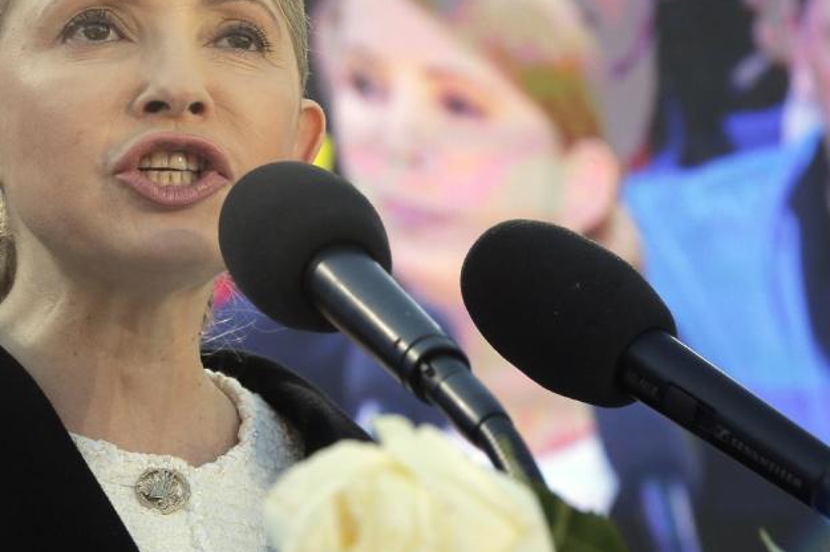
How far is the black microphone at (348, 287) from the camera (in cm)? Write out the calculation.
Edge pixels: (220, 250), (533, 457)
Physical size across the line of sight ≈ 12.4 cm
Size in the image = sqrt((533 - 220)^2 + (457 - 250)^2) = 375 px
Focal length ≈ 3500 px
Depth = focal length * physical size / size in the image = 3500 * 12.4 / 375 = 115.7 cm
